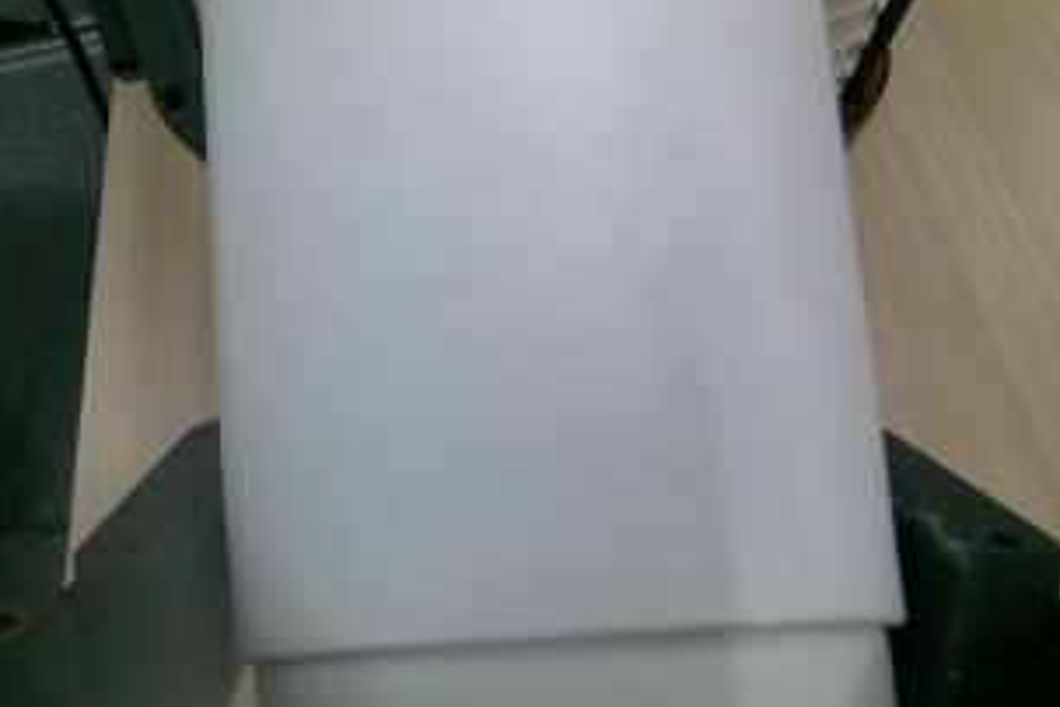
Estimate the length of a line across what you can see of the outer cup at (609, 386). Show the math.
Actual size: about 6.6 cm
Edge pixels: (222, 405), (872, 374)
Size in the image = sqrt((872 - 222)^2 + (405 - 374)^2) = 651 px
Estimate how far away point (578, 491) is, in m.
0.065
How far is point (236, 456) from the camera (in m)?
0.076
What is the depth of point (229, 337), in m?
0.077
